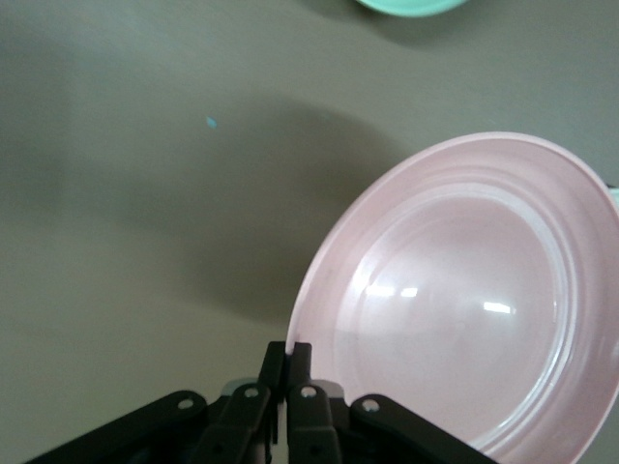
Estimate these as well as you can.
(1) Find the distance between the pink plate at [474, 289] and the camera.
Solution: around 19.2 centimeters
(2) Compute the norm of the vector from the pink plate at [474, 289] to the surface at [368, 342].
Solution: around 6.1 centimeters
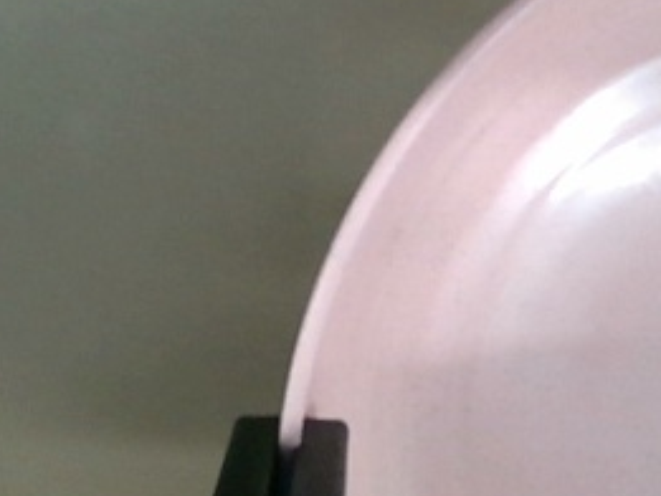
(3) Find the distance between the surface at [553, 469] and the camera.
Solution: around 20.0 centimeters
(4) Compute the norm of the vector from the surface at [269, 337] to the surface at [13, 304].
Solution: around 10.1 centimeters
